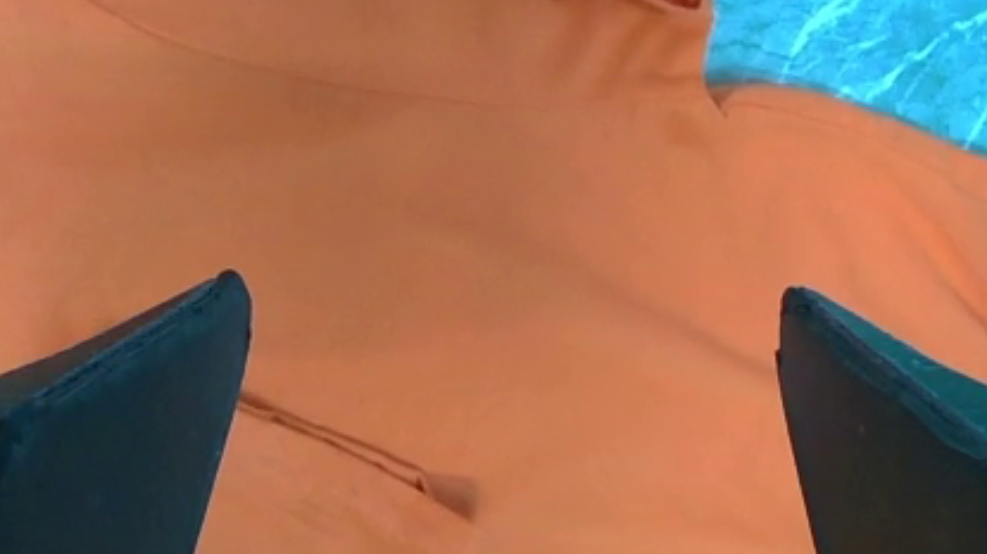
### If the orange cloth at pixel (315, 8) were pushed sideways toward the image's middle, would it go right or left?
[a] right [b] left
a

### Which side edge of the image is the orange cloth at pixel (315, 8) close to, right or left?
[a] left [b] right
a

